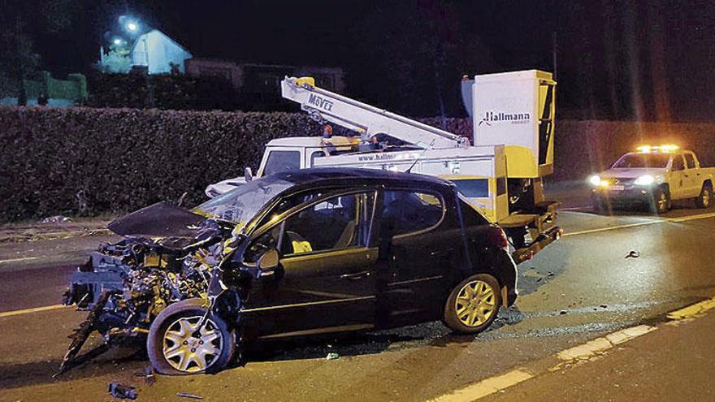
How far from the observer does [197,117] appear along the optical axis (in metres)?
15.2

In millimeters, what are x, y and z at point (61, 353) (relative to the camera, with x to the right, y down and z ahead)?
(-2585, 1333, 5496)

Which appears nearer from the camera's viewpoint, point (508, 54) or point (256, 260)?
point (256, 260)

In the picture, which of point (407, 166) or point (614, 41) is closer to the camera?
point (407, 166)

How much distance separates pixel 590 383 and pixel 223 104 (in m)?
20.8

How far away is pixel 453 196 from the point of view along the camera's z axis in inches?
238

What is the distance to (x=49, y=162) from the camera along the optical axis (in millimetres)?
13680

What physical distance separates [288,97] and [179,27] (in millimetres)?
19034

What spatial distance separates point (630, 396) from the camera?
4.56 meters

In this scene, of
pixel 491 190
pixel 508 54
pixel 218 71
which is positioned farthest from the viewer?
pixel 508 54

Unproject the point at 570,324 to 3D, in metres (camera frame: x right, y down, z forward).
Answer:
(2.14, 1.24, 6.32)

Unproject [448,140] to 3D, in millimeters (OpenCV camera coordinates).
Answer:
(1483, -989, 10219)

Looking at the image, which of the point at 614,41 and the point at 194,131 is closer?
the point at 194,131

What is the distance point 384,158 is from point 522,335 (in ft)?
13.3

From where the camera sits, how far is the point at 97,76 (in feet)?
74.1

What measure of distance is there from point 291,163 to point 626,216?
846 centimetres

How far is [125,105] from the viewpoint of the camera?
21031 millimetres

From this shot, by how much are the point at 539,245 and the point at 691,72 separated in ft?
128

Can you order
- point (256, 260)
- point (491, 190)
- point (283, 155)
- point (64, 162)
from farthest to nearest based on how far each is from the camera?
point (64, 162), point (283, 155), point (491, 190), point (256, 260)

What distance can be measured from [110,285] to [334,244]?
1.92 meters

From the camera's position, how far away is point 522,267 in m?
9.02

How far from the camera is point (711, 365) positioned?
5.16 m

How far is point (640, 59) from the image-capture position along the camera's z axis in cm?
3878
